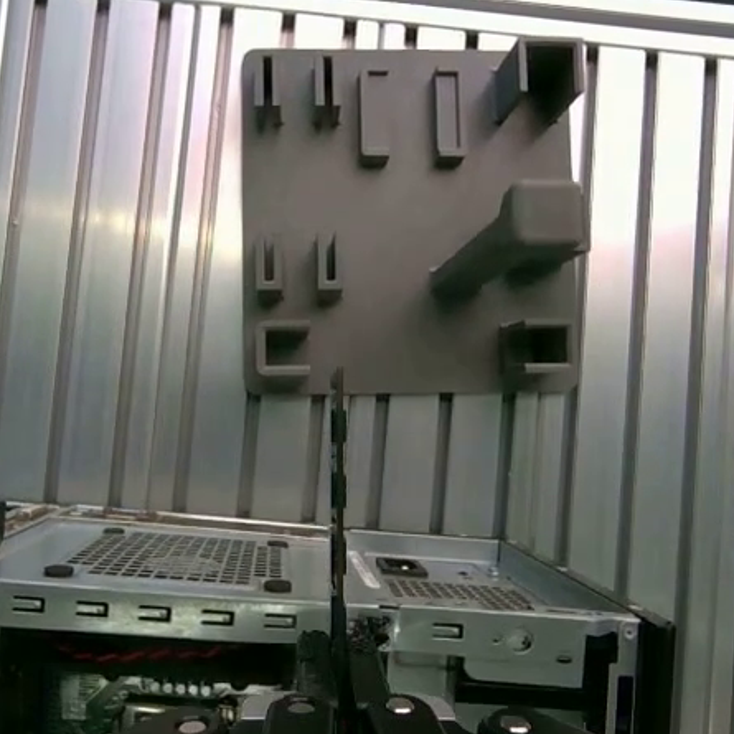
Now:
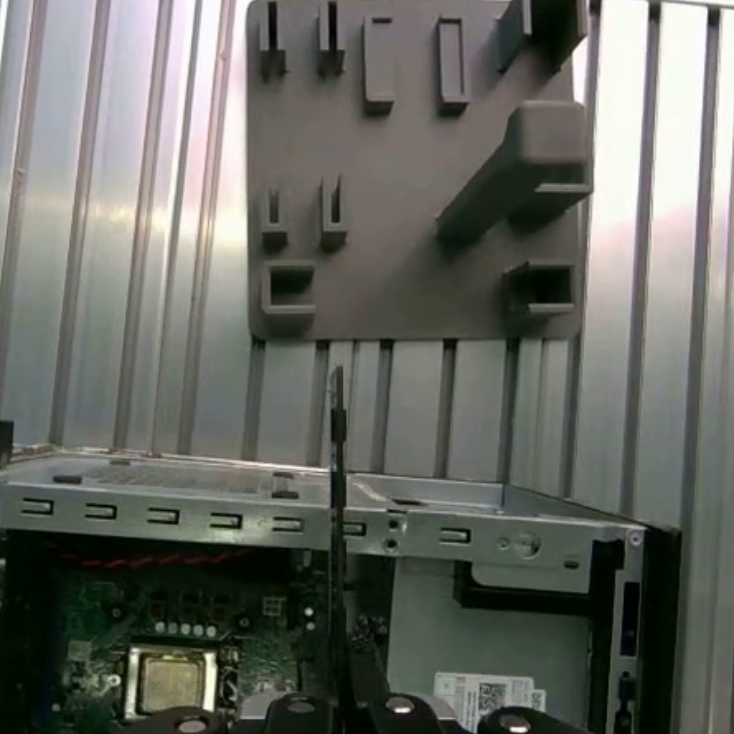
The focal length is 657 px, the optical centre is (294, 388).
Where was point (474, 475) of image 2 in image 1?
[470, 530]
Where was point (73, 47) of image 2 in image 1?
[67, 98]
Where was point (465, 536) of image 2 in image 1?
[458, 632]
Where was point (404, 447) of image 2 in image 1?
[400, 502]
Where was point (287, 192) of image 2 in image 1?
[283, 246]
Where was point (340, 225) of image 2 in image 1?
[335, 282]
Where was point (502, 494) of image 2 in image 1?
[498, 551]
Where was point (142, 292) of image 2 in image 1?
[137, 347]
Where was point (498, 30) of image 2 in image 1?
[495, 82]
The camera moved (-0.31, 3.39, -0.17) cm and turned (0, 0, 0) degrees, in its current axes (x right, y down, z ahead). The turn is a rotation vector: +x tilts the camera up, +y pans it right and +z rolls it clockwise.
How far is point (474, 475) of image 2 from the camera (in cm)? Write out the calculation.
In image 1: (470, 530)
Lens distortion: small
With the camera's turn undone = (470, 530) rotated by (0, 0, 0) degrees = (470, 530)
Parallax in y = 530 - 475 = 55 px
Pixels from centre = 530 - 388 = 142 px
Depth = (focal length * move down - pixels from centre * move ahead) / parallax = (657 * 3.39 - 142 * (-0.17)) / 55 = (2227.23 - (-24.14)) / 55 = 2251.37 / 55 = 40.9 cm
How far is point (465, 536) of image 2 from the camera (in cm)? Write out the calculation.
In image 1: (458, 632)
Lens distortion: small
With the camera's turn undone = (458, 632) rotated by (0, 0, 0) degrees = (458, 632)
Parallax in y = 632 - 536 = 96 px
Pixels from centre = 632 - 388 = 244 px
Depth = (focal length * move down - pixels from centre * move ahead) / parallax = (657 * 3.39 - 244 * (-0.17)) / 96 = (2227.23 - (-41.48)) / 96 = 2268.71 / 96 = 23.6 cm
